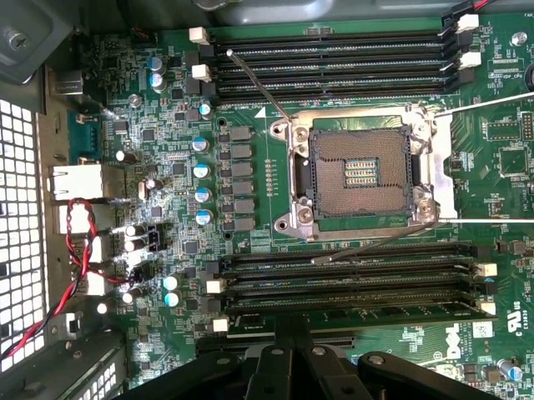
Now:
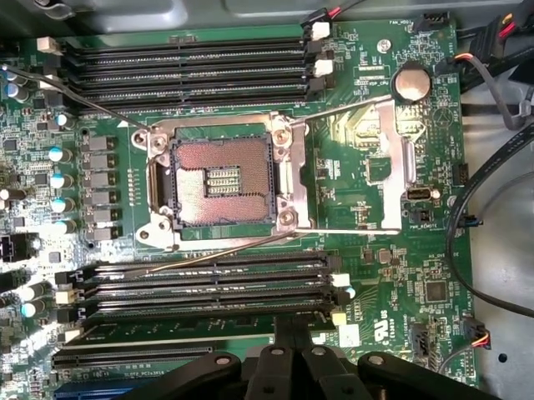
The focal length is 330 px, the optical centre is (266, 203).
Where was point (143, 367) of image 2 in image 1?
hidden
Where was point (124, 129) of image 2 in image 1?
[261, 120]
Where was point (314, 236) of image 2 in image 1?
[448, 227]
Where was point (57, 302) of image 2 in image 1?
[206, 291]
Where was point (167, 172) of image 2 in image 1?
[305, 162]
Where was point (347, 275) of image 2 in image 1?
[494, 265]
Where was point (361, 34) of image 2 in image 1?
[496, 27]
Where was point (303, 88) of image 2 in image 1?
[441, 81]
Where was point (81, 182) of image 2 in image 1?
[218, 172]
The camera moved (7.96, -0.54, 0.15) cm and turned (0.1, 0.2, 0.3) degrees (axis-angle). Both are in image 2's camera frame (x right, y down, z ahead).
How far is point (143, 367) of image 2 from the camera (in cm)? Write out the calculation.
In image 1: hidden, so can't triangulate
Estimated depth ~ 19.1 cm
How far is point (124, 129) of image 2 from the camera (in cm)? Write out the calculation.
In image 1: (261, 120)
Lens distortion: small
With the camera's turn undone = (261, 120) rotated by (-0.1, -0.2, -0.3) degrees = (259, 121)
Parallax in x = 259 - 124 = 135 px
Pixels from centre = 259 - 266 = -7 px
Depth = (focal length * move right - pixels from centre * move ahead) / parallax = (330 * 7.96 - (-7) * 0.15) / 135 = (2626.8 - (-1.05)) / 135 = 2627.85 / 135 = 19.5 cm
